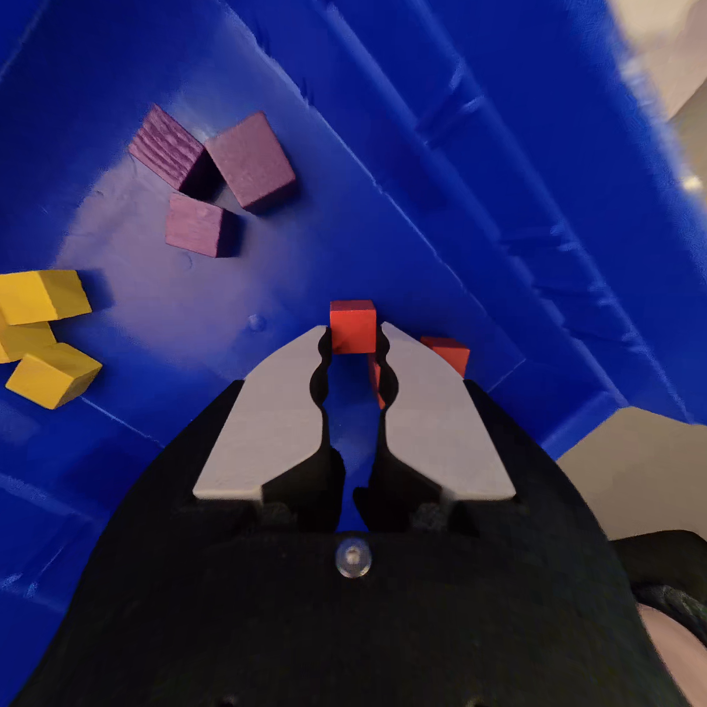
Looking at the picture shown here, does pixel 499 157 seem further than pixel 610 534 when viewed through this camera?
No

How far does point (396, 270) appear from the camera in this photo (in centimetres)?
15.6

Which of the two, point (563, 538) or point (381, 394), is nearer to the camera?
point (563, 538)

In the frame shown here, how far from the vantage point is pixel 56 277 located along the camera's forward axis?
0.126 m

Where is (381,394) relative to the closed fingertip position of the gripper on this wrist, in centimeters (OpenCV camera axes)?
(0.9, 2.5, -3.7)

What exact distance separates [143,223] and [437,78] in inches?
5.21

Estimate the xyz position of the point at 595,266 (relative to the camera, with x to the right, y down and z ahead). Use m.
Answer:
(0.070, -0.025, 0.086)

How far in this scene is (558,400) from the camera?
15.0 cm

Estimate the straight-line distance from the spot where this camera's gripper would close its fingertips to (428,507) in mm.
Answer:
94

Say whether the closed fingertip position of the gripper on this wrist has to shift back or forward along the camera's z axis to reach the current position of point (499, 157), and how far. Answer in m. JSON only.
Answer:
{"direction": "back", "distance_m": 0.062}

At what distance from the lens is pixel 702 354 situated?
0.274ft

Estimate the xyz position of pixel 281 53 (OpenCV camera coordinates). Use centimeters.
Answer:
(-2.8, -11.7, 11.6)

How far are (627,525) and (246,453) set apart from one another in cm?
32.5

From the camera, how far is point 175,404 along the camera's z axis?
0.163m

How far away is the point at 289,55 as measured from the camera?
0.112m

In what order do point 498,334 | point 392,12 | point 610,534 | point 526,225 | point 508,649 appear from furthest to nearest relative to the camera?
point 610,534 → point 498,334 → point 526,225 → point 392,12 → point 508,649

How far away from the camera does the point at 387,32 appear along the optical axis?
0.075 metres

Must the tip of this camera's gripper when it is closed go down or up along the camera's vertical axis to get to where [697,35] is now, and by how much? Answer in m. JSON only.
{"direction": "up", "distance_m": 0.137}

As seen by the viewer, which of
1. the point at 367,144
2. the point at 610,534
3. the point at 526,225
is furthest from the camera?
the point at 610,534

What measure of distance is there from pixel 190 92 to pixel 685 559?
470 mm

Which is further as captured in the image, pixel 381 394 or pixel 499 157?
pixel 381 394

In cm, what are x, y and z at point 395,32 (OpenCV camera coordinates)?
(1.0, -7.9, 7.3)

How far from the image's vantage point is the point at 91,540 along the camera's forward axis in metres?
0.119

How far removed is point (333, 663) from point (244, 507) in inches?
1.21

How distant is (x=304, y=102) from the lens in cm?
12.9

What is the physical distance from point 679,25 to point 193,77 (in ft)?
0.717

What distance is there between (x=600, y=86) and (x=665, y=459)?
0.946ft
